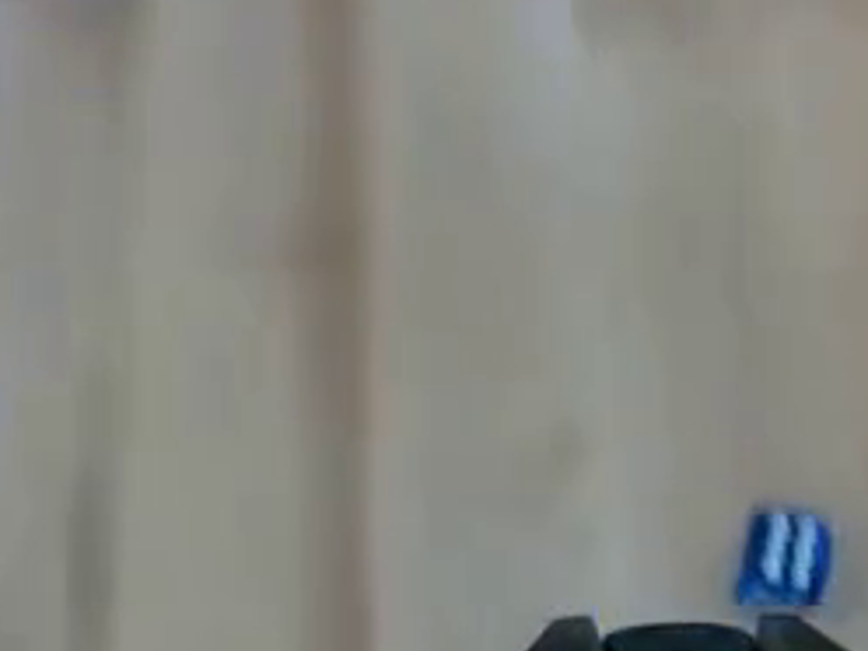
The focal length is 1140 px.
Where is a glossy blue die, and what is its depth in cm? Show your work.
Pixel: (792, 540)
Endpoints: (743, 558), (831, 558)
Size in pixels = 831 - 743 = 88 px
Physical size ≈ 1.4 cm
Depth = focal length * physical size / size in pixels = 1140 * 1.4 / 88 = 18.1 cm
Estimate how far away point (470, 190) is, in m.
0.215
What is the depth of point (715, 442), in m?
0.198
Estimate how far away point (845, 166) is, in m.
0.220
